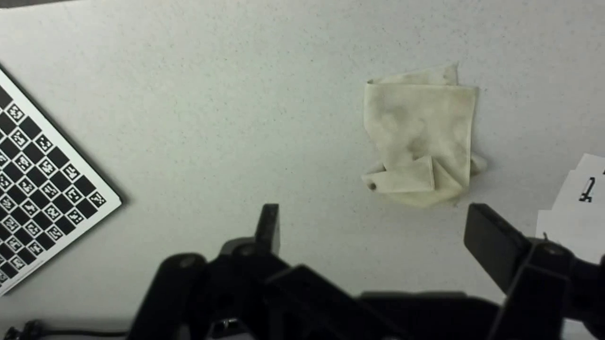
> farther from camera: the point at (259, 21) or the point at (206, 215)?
point at (206, 215)
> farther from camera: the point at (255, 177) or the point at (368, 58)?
point at (255, 177)
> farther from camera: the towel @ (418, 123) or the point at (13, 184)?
point at (13, 184)
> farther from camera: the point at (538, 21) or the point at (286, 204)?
point at (286, 204)
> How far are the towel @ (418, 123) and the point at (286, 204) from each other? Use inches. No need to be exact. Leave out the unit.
10
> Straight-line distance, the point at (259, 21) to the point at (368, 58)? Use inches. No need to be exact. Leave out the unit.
6
